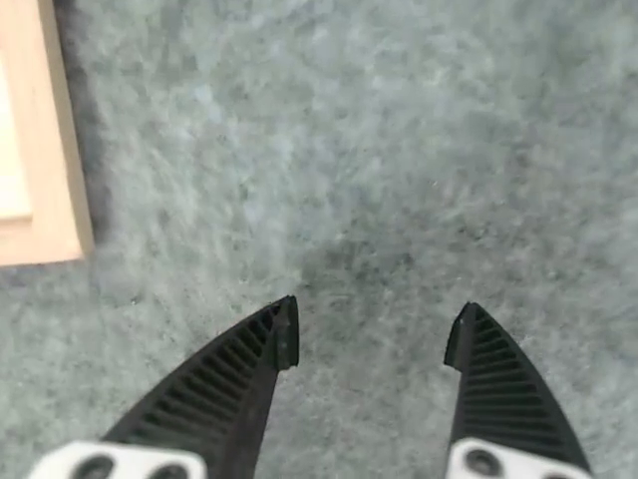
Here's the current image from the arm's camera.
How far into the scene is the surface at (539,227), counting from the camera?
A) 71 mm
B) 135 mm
B
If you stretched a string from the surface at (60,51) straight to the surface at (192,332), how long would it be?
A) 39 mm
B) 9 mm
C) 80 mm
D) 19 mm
C
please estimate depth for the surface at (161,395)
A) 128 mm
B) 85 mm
B
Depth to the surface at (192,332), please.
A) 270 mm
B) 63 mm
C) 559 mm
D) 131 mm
D
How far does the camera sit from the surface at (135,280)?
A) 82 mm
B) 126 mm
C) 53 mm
B
